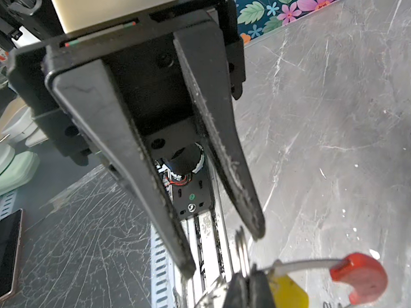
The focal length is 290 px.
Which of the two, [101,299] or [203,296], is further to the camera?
[101,299]

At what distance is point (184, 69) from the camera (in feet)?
0.391

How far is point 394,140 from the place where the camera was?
1.340 feet

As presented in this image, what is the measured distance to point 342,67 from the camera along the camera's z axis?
20.05 inches

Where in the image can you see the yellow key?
(289, 307)

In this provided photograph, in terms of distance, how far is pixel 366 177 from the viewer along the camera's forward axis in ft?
1.323

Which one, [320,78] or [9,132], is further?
[9,132]

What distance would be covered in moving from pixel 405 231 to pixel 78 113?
400 millimetres

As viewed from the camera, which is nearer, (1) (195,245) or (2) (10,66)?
(2) (10,66)

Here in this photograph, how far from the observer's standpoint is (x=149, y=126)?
0.155 metres

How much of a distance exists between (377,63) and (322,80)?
0.332 feet

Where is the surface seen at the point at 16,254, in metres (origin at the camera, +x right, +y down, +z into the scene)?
(-0.341, 0.168, 0.622)

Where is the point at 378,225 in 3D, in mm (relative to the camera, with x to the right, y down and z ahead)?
(230, 88, 370)

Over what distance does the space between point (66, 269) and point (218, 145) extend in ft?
1.776

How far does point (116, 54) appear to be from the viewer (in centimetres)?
12.1

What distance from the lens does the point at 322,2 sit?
2.207 feet

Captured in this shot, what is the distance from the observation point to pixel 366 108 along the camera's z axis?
45.0 cm

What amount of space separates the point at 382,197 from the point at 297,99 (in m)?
0.217
